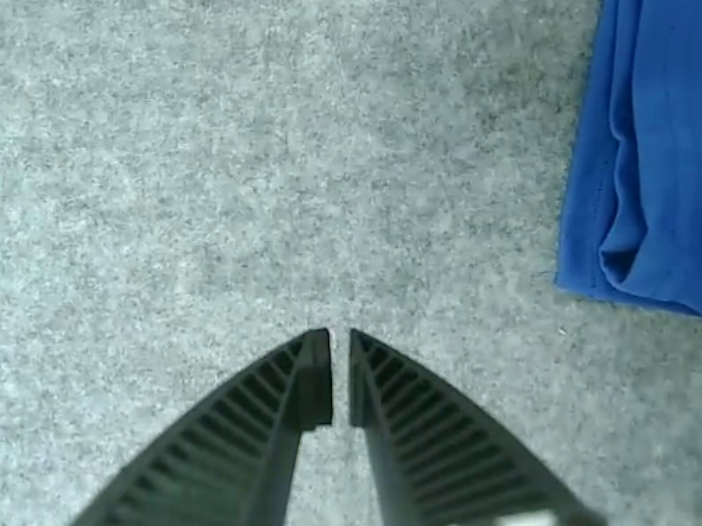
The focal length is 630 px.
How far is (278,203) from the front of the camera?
0.24 m

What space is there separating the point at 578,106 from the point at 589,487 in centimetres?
13.7

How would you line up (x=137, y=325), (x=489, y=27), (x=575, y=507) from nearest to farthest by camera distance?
(x=575, y=507) < (x=489, y=27) < (x=137, y=325)

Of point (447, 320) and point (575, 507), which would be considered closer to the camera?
point (575, 507)

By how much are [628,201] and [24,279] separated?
230 mm

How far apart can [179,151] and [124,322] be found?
7.1 cm

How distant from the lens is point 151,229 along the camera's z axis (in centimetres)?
24.5

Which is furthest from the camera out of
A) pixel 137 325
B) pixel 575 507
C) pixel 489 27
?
pixel 137 325

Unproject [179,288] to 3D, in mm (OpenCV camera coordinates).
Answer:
(-66, 10, 246)

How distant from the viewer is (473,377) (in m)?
0.23

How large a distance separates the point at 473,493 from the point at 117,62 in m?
0.21

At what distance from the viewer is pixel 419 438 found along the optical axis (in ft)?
0.33

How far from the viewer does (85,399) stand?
25.9 cm

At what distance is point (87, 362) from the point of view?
0.26 m

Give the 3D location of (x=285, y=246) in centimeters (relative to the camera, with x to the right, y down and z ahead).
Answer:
(-2.5, -0.6, 23.7)

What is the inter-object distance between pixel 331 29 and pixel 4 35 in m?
0.13

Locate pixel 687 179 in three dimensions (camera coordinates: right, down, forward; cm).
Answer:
(10.9, -2.7, 20.2)

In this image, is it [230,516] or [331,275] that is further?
[331,275]

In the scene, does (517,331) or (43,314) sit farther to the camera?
(43,314)

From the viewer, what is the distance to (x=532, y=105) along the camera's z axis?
8.54 inches

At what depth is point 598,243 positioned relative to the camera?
21.2 cm

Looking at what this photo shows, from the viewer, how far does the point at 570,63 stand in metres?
0.21
